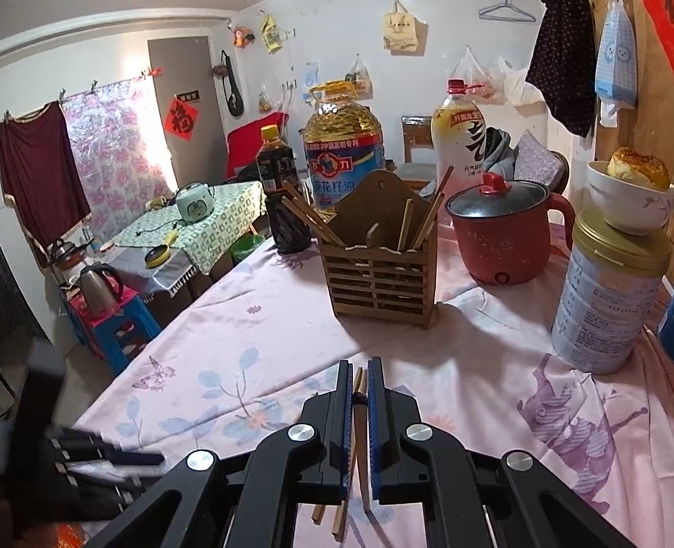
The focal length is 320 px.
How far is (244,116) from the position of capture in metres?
2.952

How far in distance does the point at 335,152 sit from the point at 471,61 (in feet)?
6.821

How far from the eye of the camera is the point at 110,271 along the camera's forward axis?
1198 millimetres

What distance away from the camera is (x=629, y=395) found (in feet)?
0.777

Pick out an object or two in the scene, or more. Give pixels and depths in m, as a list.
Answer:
- gold-lidded tin (607, 293): 0.250 m
- glossy red pot (502, 235): 0.407 m
- slatted wooden holder (382, 277): 0.414 m

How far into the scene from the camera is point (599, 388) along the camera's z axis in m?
0.268

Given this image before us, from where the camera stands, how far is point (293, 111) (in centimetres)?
273.9

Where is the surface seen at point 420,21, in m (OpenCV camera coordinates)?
(0.589, -1.957, 1.860)

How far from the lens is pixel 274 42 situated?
2.408 meters

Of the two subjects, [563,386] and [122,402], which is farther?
[122,402]

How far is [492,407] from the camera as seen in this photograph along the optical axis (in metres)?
0.301

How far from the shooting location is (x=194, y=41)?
7.719ft

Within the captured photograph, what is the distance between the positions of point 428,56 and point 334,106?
2052 mm

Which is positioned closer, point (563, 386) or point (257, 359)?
point (563, 386)

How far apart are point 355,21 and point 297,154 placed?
1397mm

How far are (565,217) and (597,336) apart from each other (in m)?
0.210

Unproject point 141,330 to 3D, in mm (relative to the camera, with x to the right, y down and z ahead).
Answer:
(-1030, 280, 1450)

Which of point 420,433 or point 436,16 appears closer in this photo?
point 420,433
